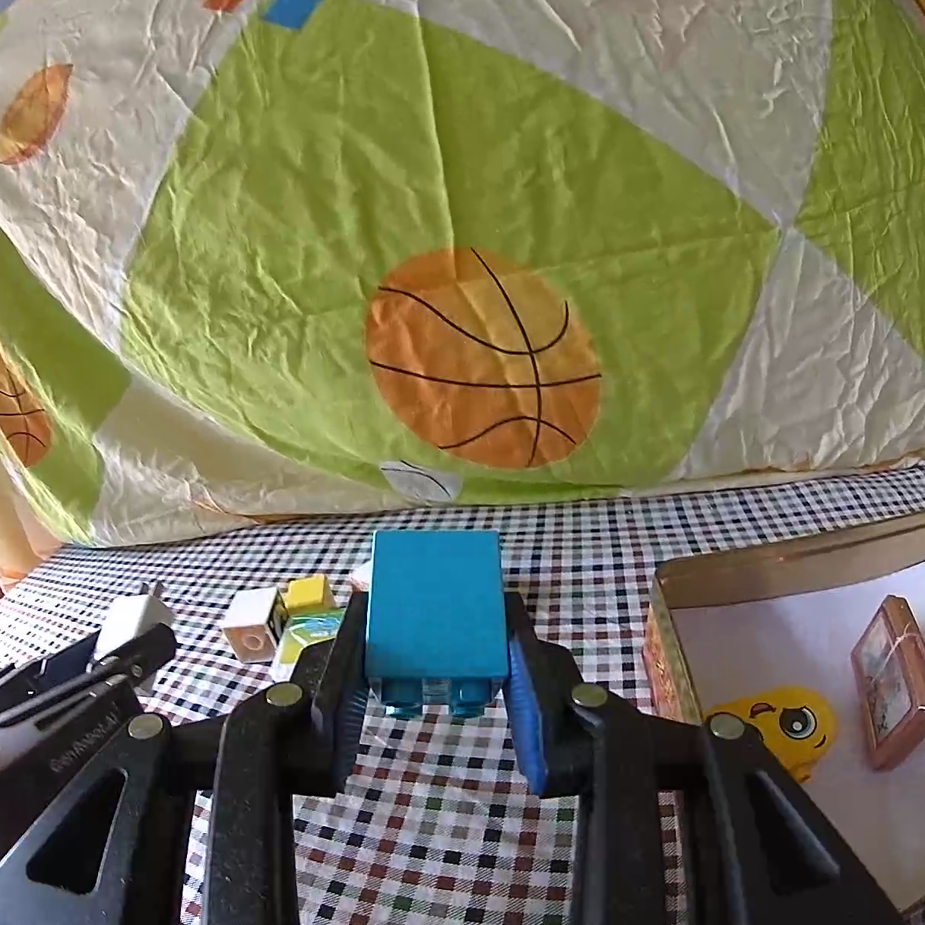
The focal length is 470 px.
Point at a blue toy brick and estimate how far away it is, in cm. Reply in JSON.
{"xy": [436, 608], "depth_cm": 10.3}
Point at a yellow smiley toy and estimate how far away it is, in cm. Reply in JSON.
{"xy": [784, 722], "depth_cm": 12.1}
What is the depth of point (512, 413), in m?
0.314
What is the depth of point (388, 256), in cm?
27.8
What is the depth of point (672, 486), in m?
0.338
